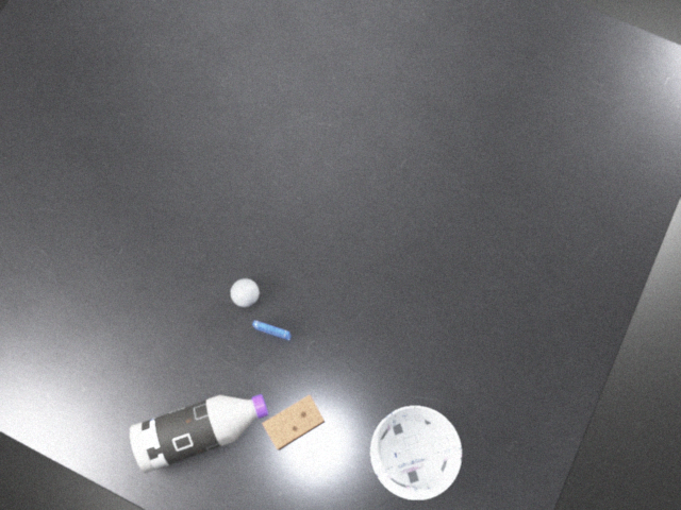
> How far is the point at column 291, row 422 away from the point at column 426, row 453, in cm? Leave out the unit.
19.2
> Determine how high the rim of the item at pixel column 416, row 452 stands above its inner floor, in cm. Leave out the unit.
5.3
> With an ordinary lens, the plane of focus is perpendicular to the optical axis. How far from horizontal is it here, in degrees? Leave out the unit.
16
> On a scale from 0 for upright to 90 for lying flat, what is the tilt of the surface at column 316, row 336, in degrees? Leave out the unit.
90
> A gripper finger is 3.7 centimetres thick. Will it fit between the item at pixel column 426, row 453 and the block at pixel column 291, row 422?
yes
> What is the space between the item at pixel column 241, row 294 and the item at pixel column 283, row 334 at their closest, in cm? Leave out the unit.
2.6
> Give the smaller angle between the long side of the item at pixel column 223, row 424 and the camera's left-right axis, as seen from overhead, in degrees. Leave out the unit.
19
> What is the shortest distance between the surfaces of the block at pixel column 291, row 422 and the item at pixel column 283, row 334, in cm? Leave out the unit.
8.7
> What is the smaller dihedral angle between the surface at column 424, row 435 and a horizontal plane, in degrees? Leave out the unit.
0
